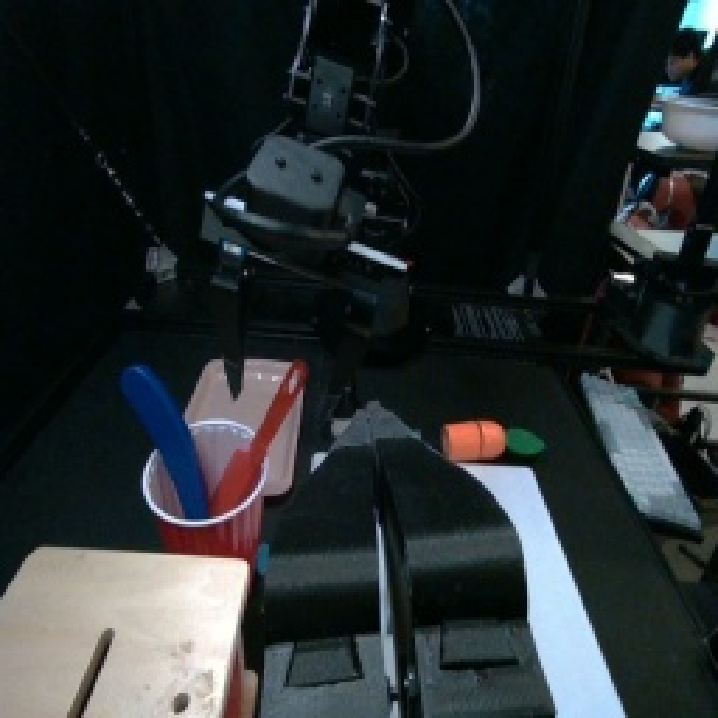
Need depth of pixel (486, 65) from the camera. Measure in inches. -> 31.1 in
